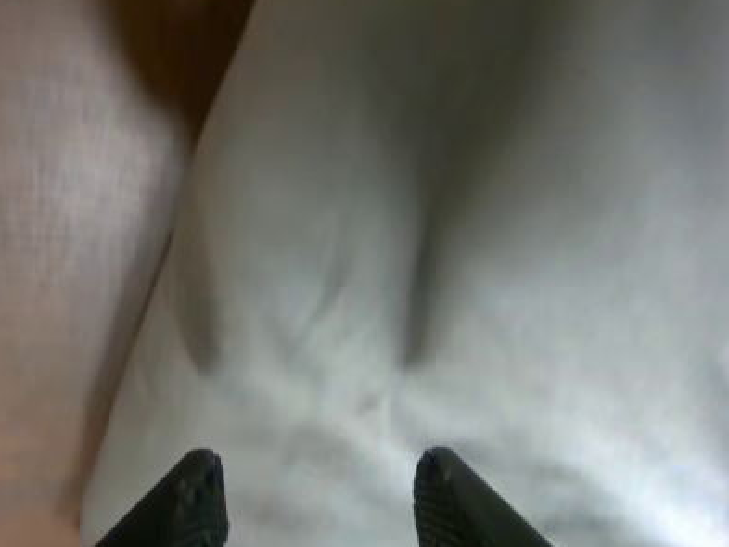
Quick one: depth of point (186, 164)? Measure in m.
0.118 meters.
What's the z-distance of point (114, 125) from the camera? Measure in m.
0.111 meters.
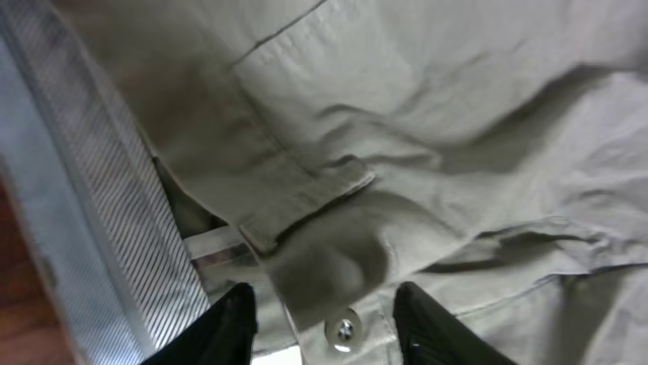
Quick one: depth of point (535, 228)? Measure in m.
0.179 meters.
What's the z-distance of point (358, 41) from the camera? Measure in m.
0.150 meters.
